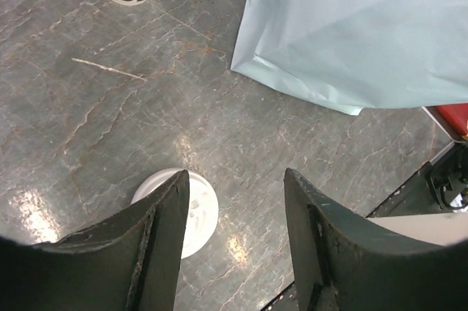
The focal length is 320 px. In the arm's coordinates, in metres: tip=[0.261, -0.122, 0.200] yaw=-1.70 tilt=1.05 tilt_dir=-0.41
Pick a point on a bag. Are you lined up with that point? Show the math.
Bag: pixel (353, 26)
Where the gripper would land if lowered straight down: (156, 174)
Error right in the picture ≈ 0.103 m
Error up in the picture ≈ 0.105 m
Picture right, in the arm's axes = (cos(yaw), sin(yaw)) = (cos(-1.70), sin(-1.70)) = (-0.129, -0.992)
Picture up, in the arm's axes = (-sin(yaw), cos(yaw)) = (0.992, -0.129)
Move = error right × picture right + error up × picture up = 0.103 × (-0.129, -0.992) + 0.105 × (0.992, -0.129) = (0.091, -0.116) m
Goal = tip + move = (0.261, -0.122) + (0.091, -0.116) = (0.352, -0.238) m
Distance to move = √(0.091² + (-0.116)²) = 0.147 m
Lined up (within 0.02 m)? 0.147 ≥ 0.02, so no
